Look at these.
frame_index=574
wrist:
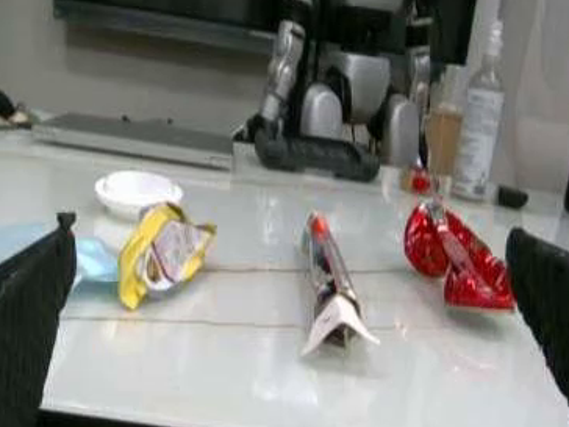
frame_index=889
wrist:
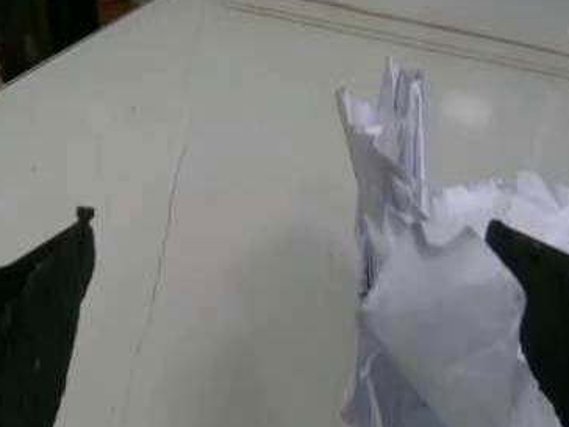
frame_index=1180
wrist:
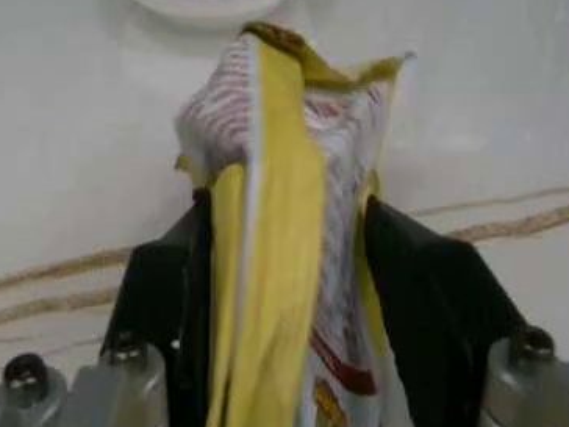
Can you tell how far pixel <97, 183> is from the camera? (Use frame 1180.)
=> Approx. 164 mm
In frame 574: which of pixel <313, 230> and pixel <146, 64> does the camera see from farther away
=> Pixel <146, 64>
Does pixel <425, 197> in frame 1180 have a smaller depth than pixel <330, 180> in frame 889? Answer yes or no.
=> Yes
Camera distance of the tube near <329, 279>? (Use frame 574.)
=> Approx. 402 mm
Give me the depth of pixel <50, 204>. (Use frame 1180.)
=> Approx. 157 mm
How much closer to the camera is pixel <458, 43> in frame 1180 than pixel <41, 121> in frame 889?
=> 50 mm
